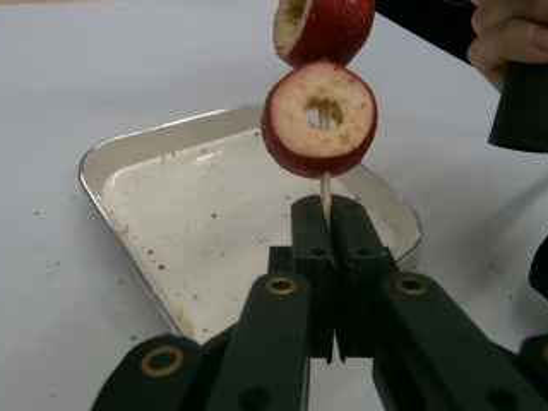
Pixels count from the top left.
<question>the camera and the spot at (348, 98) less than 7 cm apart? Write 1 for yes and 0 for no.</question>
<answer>0</answer>
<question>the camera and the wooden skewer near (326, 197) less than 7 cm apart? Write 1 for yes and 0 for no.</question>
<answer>0</answer>
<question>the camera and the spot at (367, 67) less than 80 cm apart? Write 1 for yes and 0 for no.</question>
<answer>1</answer>
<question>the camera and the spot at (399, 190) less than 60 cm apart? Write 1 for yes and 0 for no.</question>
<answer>1</answer>
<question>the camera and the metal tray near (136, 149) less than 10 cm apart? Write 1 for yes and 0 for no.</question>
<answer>0</answer>
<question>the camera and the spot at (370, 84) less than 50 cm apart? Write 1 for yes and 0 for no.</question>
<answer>1</answer>
